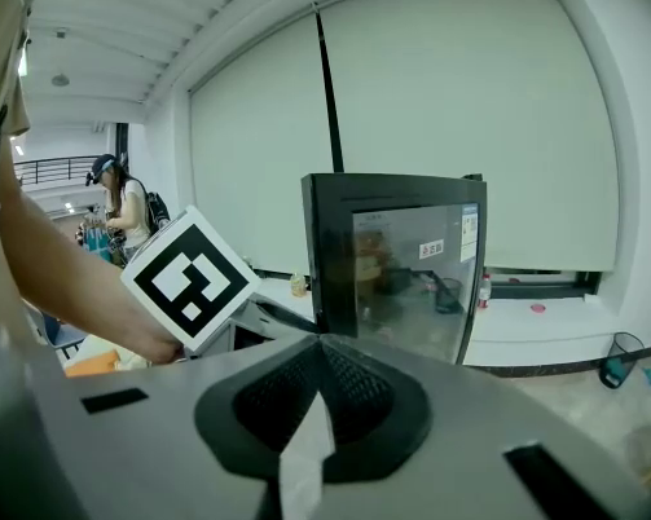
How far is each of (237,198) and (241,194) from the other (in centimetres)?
6.3

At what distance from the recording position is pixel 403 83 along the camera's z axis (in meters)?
0.80

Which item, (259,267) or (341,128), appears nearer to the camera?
(341,128)

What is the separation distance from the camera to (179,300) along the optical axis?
9.6 centimetres

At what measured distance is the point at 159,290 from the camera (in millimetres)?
90

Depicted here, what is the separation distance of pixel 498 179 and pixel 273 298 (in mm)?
1587

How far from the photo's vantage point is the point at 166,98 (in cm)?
144.4

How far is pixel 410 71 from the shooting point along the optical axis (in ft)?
2.47

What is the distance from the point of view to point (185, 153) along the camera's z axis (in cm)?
167.0

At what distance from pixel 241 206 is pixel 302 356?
5.578 feet

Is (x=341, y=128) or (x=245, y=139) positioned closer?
(x=341, y=128)

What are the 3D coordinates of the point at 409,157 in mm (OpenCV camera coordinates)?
(466, -555, 936)

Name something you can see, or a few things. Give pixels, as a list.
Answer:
- glass (430,247)

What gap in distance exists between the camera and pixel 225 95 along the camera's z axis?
1300 millimetres

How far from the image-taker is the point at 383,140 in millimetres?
972

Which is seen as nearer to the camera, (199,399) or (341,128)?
(199,399)

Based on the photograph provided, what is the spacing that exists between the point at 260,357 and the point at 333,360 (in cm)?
3.7

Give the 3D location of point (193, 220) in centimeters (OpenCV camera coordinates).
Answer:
(-7.6, -2.2, 9.8)
